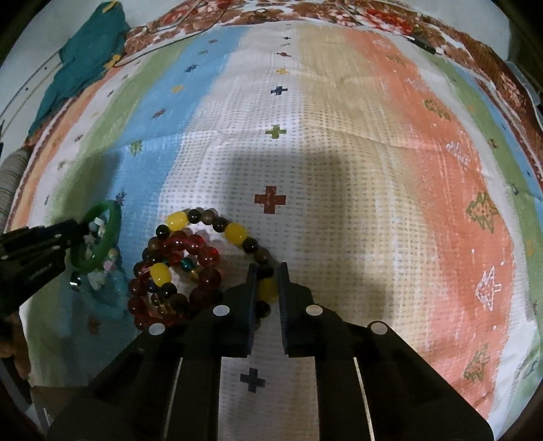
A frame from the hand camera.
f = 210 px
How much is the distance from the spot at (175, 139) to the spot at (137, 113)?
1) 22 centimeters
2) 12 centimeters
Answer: 2
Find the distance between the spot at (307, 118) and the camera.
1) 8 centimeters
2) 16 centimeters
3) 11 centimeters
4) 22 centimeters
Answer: 2
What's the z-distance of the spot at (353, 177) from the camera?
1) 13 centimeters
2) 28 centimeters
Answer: 1
